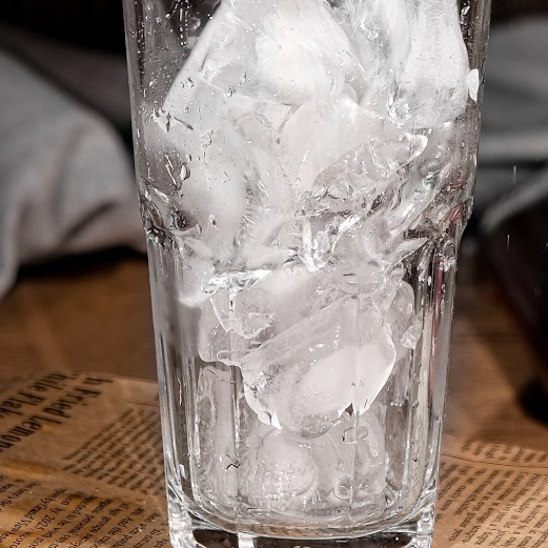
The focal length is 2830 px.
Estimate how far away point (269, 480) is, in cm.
65.0
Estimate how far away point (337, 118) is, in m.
0.622
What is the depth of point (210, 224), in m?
0.638
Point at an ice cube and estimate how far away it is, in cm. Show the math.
Pixel: (265, 51)
Opposite edges: (171, 84), (341, 27)
Apparent size = √((341 - 171)² + (84 - 27)²) = 179 px
True size ≈ 4.0 cm
Depth = focal length · true size / apparent size = 2830 · 4.0 / 179 = 63.2 cm
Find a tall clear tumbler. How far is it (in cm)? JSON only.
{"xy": [304, 218], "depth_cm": 62.9}
